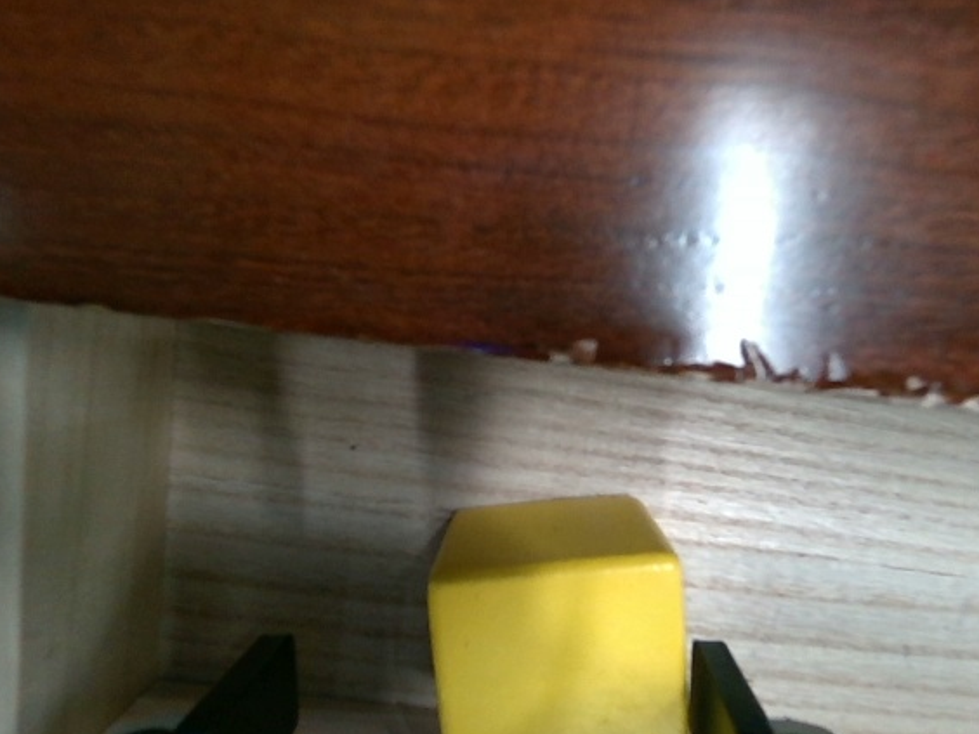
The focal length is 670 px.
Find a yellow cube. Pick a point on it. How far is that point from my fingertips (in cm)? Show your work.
Where the fingertips would meet: pixel (500, 656), depth ≈ 16.4 cm
Yellow cube: pixel (552, 596), depth ≈ 12.9 cm
Forward = object depth - fingertip depth = 12.9 - 16.4 = -3.5 cm
Right of the fingertips ≈ 1.2 cm
Down from the fingertips ≈ -2.4 cm
Distance = sqrt(forward^2 + right^2 + down^2) = sqrt((-3.5)^2 + 1.2^2 + (-2.4)^2) = 4.4 cm
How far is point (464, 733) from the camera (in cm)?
13.2
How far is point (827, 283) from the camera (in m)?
0.084
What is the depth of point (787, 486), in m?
0.179
